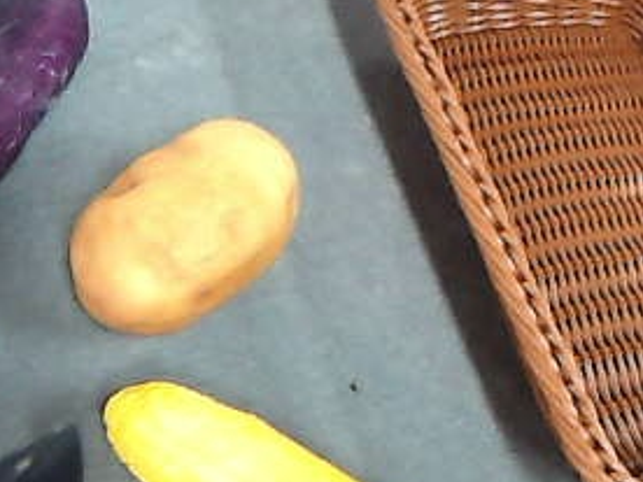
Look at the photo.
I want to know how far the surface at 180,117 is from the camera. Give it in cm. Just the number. 46.2
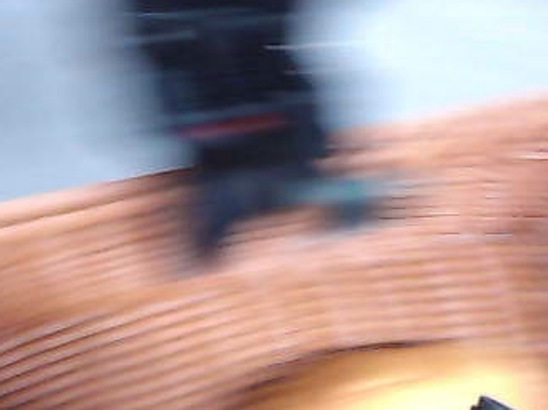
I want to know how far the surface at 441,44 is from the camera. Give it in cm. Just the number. 41.0
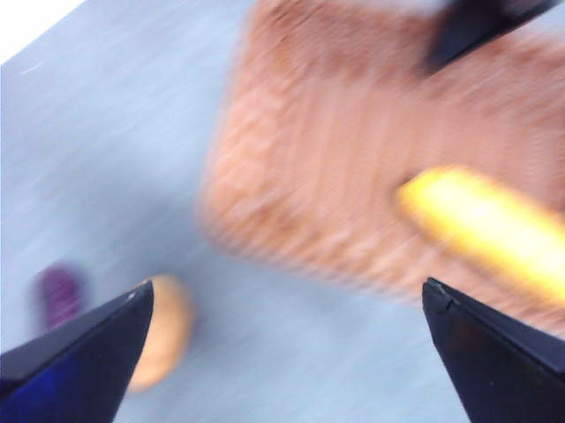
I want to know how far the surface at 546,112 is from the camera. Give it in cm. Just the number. 32.3
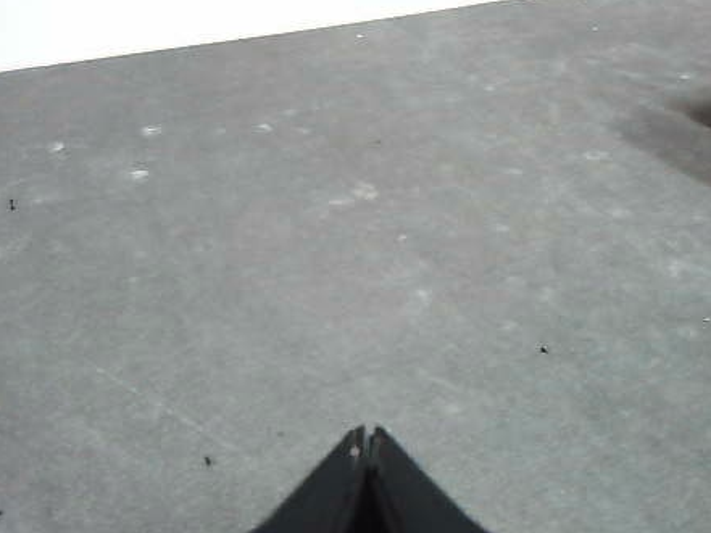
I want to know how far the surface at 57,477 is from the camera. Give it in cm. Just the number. 26.5
